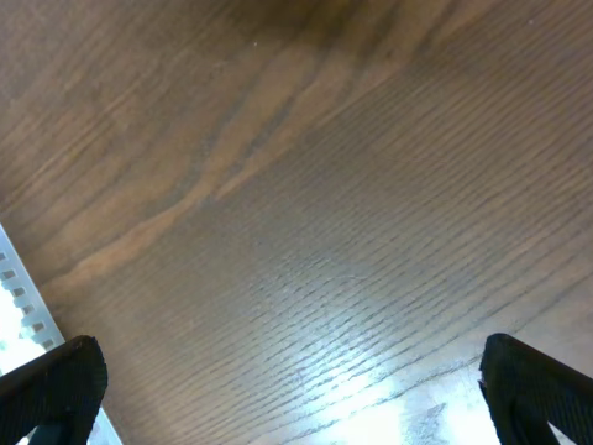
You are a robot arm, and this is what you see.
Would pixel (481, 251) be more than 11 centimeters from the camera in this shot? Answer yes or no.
Yes.
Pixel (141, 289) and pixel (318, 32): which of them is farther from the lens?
pixel (141, 289)
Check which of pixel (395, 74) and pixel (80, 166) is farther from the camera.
pixel (80, 166)
